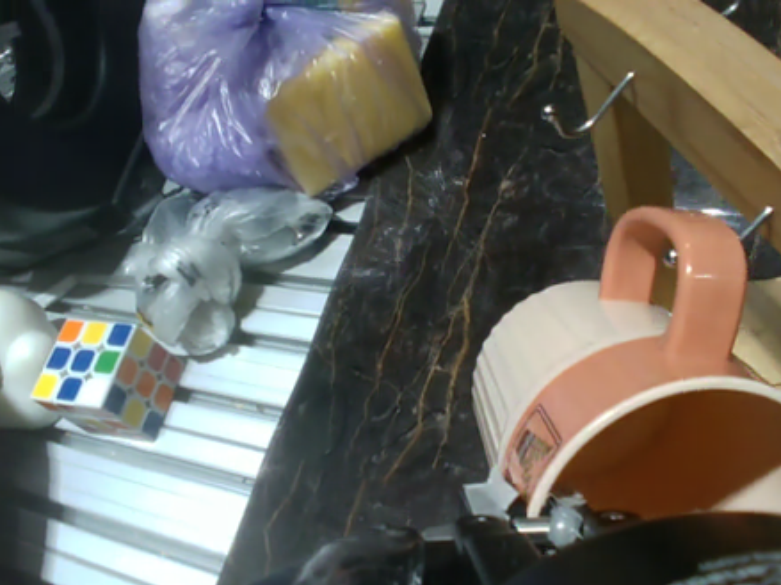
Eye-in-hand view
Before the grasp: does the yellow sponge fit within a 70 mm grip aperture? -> no
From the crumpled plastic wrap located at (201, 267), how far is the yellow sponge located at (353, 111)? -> 133 mm
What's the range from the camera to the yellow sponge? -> 494 mm
